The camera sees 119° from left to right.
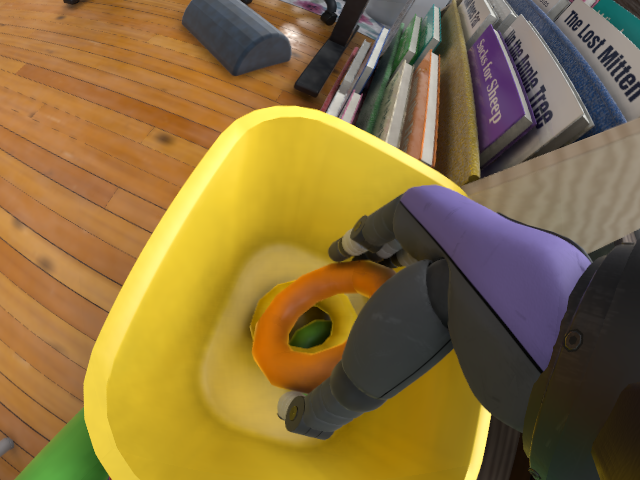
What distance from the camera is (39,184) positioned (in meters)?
0.466

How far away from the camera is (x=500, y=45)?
250 mm

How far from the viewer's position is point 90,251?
1.539 ft

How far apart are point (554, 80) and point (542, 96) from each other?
0.063 ft

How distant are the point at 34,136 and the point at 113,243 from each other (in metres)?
0.403

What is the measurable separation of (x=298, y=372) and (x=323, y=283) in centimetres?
7.2

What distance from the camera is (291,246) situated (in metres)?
0.289

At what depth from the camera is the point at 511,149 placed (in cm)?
22.2

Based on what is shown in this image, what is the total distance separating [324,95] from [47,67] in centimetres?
87.9

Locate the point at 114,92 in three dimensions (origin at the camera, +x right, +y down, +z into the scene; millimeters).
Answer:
(-529, -380, 606)

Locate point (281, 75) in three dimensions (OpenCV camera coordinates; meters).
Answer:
(-0.111, -0.474, 0.796)

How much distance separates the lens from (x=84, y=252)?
0.464 metres

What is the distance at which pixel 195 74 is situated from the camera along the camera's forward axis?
704mm

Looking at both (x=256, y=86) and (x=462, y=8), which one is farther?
(x=256, y=86)

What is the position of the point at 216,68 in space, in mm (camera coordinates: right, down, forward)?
(-289, -478, 735)

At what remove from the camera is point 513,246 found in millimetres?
60

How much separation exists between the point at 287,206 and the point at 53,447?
0.244 meters

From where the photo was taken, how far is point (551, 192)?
6.96 inches

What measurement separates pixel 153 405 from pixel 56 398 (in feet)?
1.556

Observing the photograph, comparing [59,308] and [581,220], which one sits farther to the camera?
[59,308]

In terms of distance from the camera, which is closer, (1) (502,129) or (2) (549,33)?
(1) (502,129)

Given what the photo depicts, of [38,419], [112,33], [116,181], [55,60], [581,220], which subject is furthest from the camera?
[112,33]

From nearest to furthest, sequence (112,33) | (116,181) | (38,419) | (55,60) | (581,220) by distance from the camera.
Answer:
(581,220), (38,419), (116,181), (55,60), (112,33)
